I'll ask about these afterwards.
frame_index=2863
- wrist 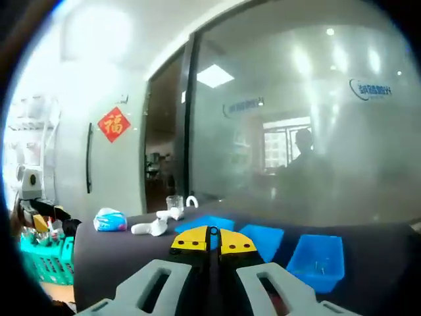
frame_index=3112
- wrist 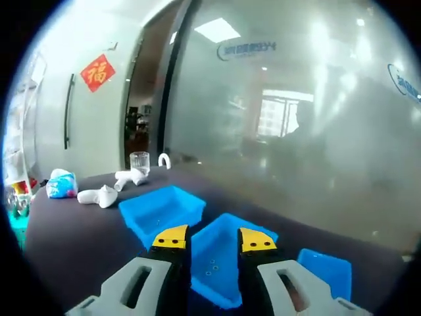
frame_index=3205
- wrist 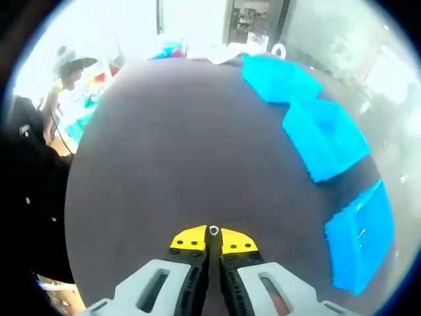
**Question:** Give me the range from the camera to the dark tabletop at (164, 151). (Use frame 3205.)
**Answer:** 6.4 inches

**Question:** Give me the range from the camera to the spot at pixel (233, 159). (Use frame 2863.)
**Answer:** 26.6 inches

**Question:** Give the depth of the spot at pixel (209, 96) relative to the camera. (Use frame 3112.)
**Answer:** 19.4 inches

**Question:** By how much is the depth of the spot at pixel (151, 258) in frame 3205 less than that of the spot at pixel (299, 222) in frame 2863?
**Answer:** 14.0 inches

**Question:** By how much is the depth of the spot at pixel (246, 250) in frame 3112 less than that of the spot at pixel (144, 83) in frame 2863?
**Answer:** 55.7 inches

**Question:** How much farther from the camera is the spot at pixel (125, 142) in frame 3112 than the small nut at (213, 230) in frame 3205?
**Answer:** 46.4 inches

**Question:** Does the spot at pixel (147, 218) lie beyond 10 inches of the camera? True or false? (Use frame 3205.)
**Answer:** False

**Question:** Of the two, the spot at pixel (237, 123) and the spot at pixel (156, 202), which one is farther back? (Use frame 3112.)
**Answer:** The spot at pixel (237, 123)

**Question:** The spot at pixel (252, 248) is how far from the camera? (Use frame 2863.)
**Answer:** 2.9 inches

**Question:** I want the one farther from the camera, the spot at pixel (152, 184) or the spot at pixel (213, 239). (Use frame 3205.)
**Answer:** The spot at pixel (152, 184)

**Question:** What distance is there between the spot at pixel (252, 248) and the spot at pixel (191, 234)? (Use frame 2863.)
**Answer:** 1.7 inches

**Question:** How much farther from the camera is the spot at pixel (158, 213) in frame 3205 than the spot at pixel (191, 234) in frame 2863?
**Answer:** 1.4 inches

